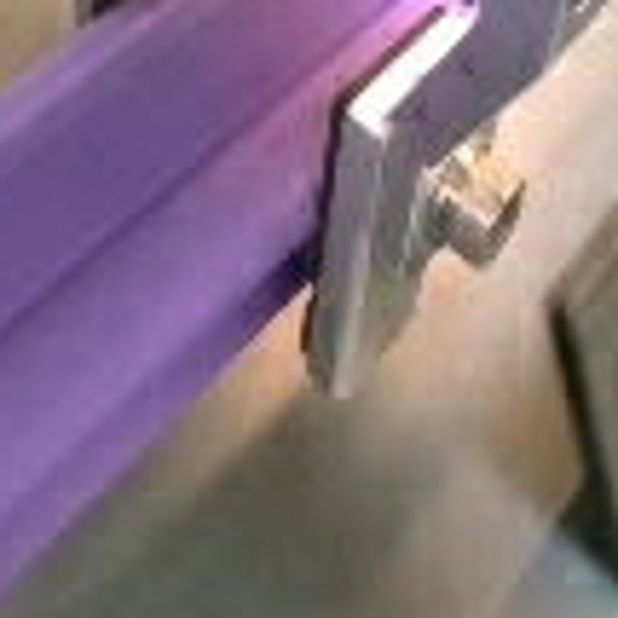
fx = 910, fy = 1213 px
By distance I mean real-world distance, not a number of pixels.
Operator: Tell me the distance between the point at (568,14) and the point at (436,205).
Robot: Approximately 25 mm.
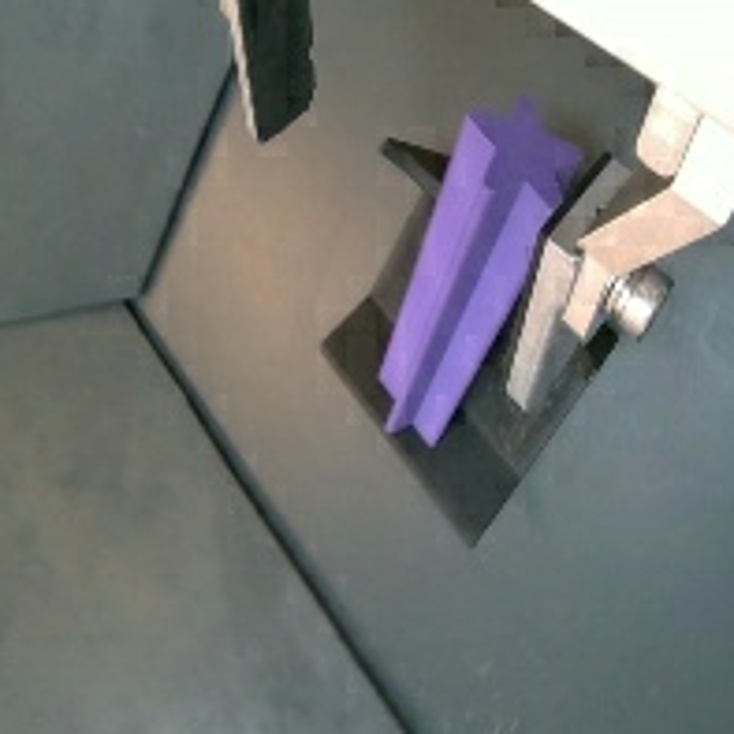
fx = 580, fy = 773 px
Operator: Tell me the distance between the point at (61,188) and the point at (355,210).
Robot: Approximately 219 mm.
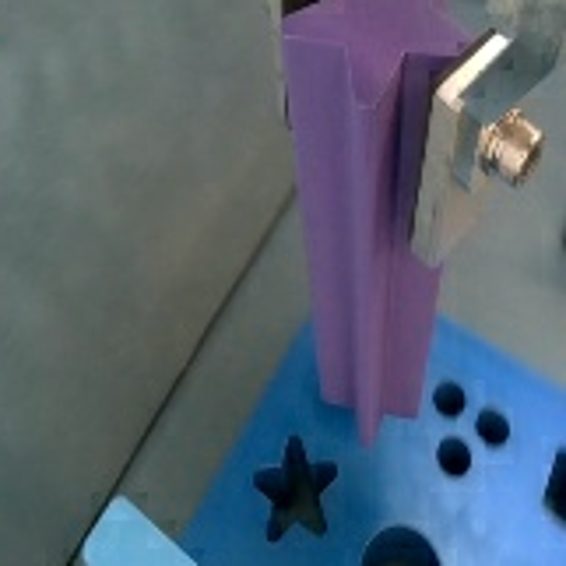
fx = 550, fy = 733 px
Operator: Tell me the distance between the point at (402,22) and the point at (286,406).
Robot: Approximately 226 mm.
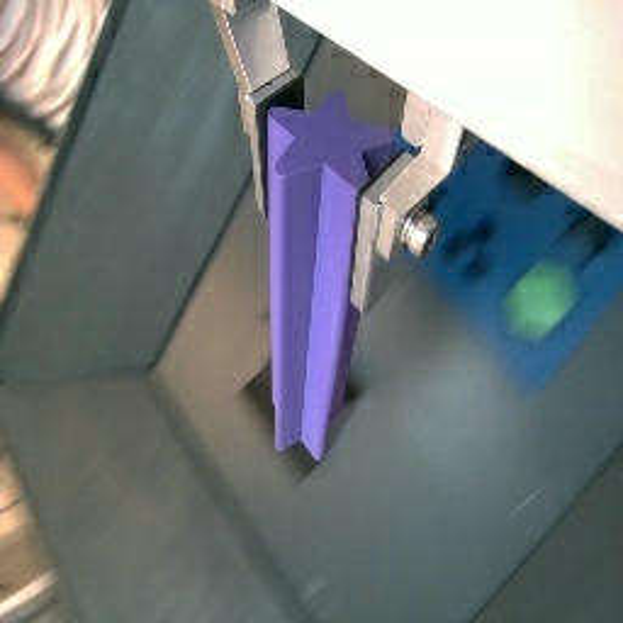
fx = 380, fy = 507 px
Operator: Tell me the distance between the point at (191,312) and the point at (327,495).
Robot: Approximately 287 mm.
